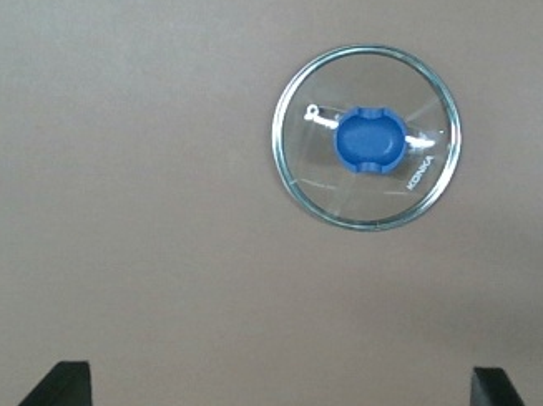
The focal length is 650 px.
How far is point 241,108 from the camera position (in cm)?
59.8

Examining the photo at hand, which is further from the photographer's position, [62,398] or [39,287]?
[39,287]

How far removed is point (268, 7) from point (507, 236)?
309mm

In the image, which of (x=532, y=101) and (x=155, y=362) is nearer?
(x=532, y=101)

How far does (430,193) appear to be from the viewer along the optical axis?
591 millimetres

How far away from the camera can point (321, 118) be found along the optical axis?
59.3cm

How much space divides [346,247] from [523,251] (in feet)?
0.55

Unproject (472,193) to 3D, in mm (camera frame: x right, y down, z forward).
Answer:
(188, -10, 590)

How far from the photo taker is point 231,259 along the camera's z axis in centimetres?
61.6

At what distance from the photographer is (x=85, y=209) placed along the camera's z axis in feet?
2.04

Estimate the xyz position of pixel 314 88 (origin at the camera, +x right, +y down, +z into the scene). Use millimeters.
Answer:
(41, -106, 590)

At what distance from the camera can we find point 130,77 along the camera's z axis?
0.60m

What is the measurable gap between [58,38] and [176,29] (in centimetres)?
11.1

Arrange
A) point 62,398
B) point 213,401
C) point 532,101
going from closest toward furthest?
point 62,398
point 532,101
point 213,401

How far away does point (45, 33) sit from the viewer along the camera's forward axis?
0.60m

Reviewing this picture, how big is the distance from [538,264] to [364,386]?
202 millimetres

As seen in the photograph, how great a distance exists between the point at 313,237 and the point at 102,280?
20.4cm

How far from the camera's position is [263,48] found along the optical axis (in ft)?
1.94

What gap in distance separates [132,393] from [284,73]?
33.8 centimetres

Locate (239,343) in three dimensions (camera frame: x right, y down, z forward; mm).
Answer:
(-29, 133, 625)

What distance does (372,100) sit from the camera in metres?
0.59

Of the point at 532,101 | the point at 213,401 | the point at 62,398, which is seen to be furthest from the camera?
the point at 213,401

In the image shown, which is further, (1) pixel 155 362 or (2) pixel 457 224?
(1) pixel 155 362
